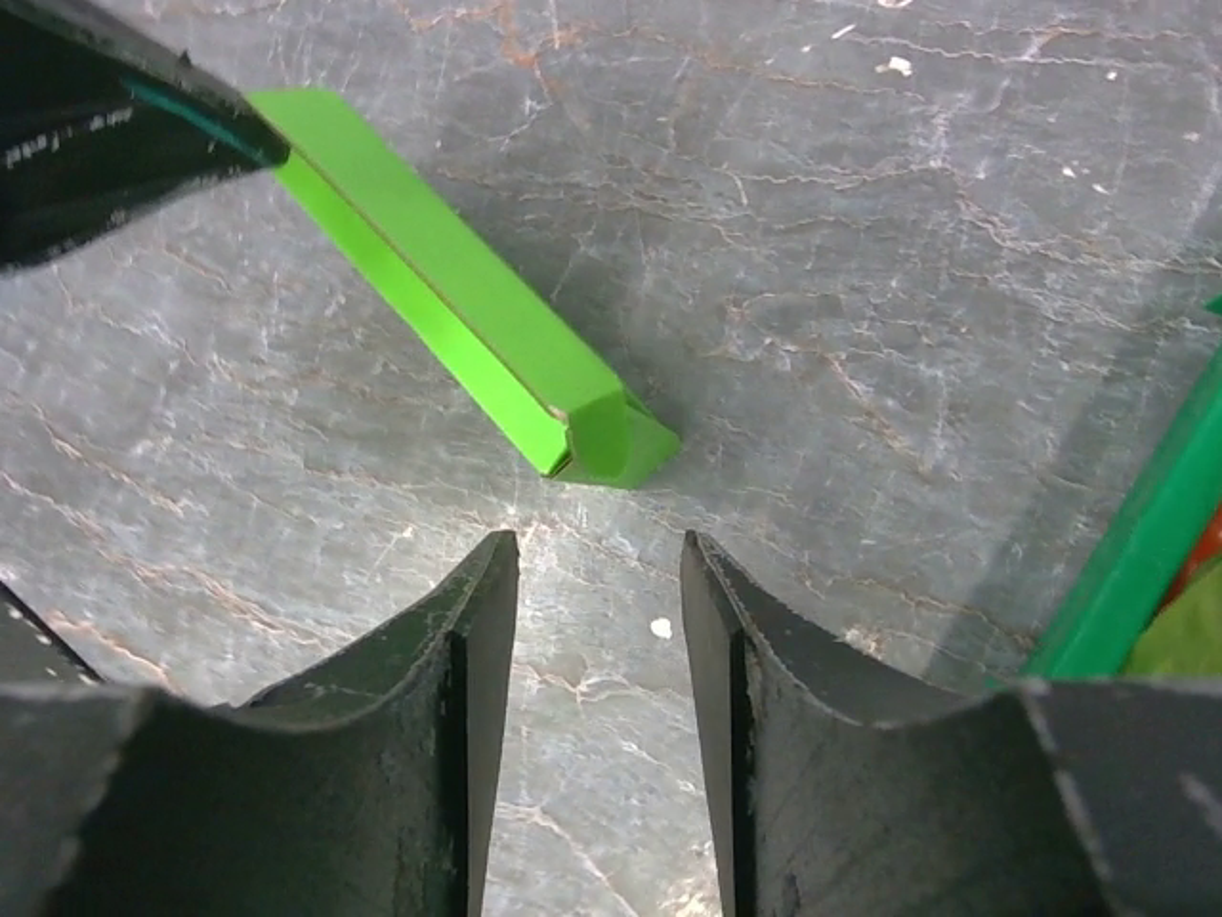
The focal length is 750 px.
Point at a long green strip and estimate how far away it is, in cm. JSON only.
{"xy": [527, 371], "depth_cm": 16.2}
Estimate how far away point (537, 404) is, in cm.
17.3
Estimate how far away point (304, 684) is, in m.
0.08
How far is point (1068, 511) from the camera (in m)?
0.22
